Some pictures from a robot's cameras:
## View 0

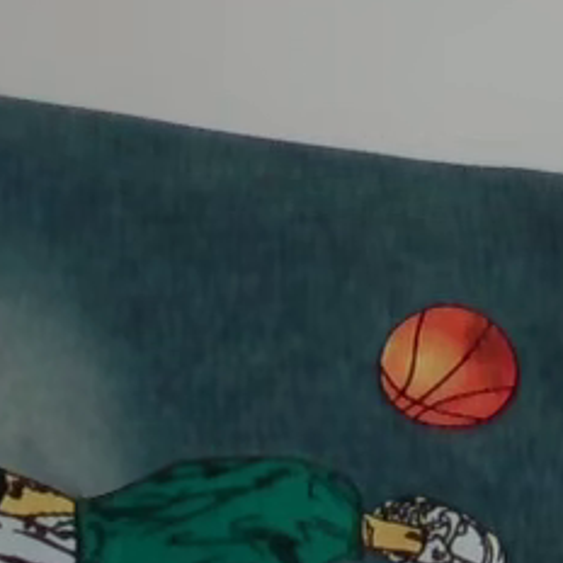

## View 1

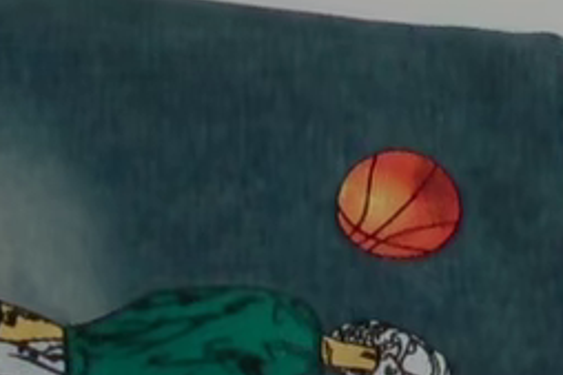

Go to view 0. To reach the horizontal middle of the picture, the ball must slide left.
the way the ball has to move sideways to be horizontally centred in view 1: left.
